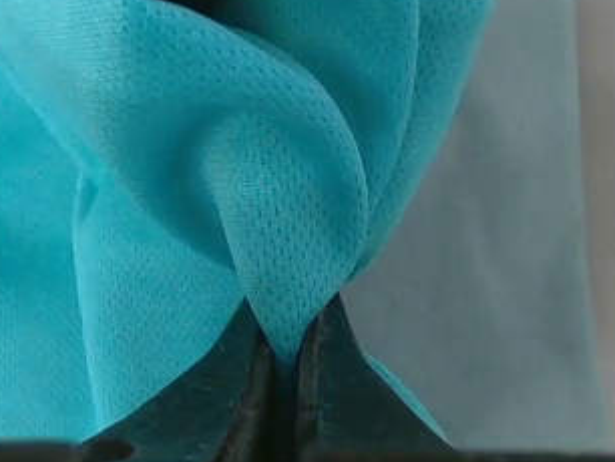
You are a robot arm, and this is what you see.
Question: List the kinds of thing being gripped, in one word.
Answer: Fabric

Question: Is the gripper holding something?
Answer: Yes, it is.

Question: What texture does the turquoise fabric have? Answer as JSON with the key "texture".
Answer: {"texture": "dimpled mesh"}

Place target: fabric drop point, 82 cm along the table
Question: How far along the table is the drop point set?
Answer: The drop point is set at 82 cm along the table.

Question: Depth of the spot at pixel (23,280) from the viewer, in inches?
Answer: 7.3 inches

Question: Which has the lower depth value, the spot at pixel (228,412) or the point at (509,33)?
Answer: the spot at pixel (228,412)

